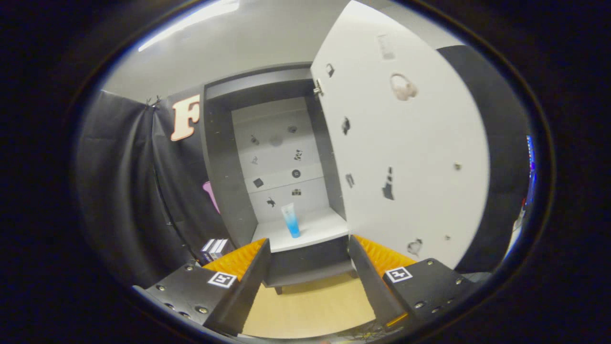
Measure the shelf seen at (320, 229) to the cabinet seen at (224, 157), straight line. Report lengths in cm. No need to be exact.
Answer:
42 cm.
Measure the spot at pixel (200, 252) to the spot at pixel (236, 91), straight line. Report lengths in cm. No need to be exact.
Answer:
107 cm.
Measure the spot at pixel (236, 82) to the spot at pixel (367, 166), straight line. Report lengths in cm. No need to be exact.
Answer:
43 cm.
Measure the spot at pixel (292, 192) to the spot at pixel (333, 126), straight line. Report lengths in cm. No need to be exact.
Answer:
41 cm.
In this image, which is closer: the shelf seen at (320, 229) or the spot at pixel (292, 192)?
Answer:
The shelf seen at (320, 229).
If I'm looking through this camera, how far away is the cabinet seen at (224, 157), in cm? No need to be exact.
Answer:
46 cm.
